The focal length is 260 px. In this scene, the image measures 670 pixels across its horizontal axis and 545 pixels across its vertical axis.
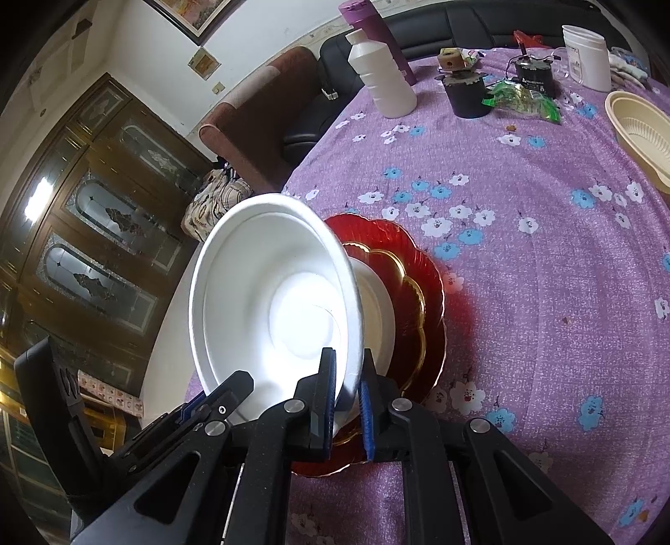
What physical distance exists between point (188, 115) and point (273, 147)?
2013mm

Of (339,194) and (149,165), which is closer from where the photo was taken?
(339,194)

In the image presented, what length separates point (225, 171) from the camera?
5.877 feet

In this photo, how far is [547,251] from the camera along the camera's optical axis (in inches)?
5.98

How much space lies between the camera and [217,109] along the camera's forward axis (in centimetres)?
93.0

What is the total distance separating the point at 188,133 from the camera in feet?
7.622

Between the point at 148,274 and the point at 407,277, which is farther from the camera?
the point at 148,274

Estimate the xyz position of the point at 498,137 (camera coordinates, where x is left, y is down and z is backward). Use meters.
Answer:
(-0.179, -0.172, -0.217)

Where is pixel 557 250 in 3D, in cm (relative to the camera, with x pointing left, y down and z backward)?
(-16.7, -2.9, -14.6)

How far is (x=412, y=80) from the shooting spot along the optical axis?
368mm

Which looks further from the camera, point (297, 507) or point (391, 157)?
point (391, 157)

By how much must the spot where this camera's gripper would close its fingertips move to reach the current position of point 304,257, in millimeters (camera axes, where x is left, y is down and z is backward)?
(25, -56, -33)

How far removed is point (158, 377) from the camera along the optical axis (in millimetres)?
2001

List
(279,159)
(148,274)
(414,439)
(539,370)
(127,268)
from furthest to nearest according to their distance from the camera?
(148,274)
(127,268)
(279,159)
(539,370)
(414,439)

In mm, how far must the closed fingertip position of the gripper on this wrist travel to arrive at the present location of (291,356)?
61

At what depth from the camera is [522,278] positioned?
0.515 feet

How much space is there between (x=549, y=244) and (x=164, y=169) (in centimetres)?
338.7

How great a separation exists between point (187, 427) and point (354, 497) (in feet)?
0.409

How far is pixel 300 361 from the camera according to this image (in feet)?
0.565

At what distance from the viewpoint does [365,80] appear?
0.947 feet

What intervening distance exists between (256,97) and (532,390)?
4.926 feet

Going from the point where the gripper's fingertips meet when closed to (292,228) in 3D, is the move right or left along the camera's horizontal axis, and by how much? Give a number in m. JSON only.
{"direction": "left", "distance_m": 0.030}

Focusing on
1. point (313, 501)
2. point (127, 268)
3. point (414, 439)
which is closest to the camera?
point (414, 439)

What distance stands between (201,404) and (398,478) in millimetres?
133

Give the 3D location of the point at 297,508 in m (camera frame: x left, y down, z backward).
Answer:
(0.036, 0.180, -0.152)

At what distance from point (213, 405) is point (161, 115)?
3.578 metres

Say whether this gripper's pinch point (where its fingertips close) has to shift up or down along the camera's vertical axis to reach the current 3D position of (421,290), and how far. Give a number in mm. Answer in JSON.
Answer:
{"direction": "up", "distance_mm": 35}
